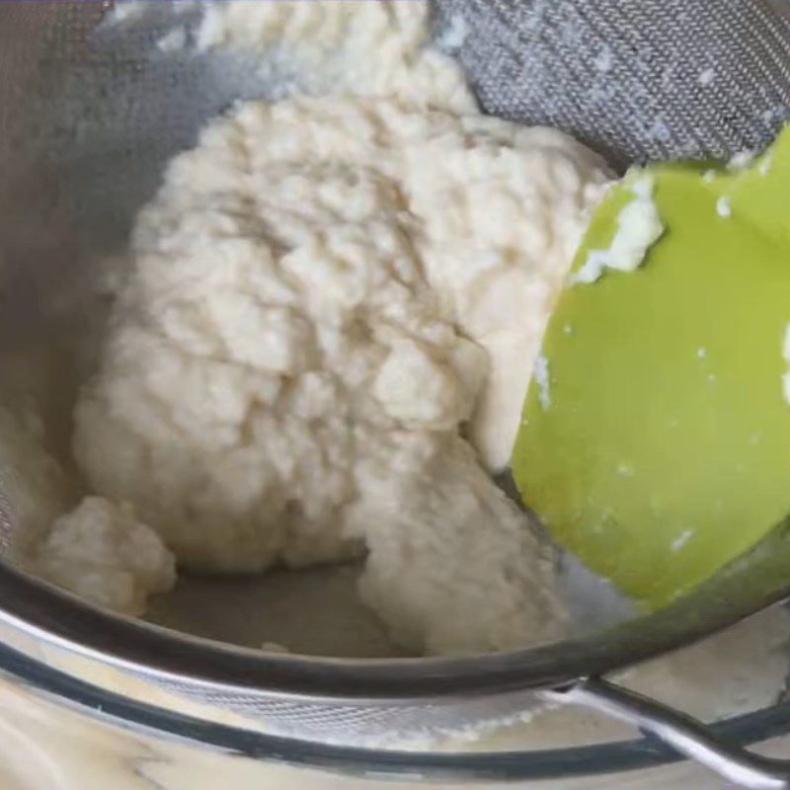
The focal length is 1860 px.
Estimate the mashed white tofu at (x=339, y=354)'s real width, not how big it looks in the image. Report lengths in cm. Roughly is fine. 10 centimeters
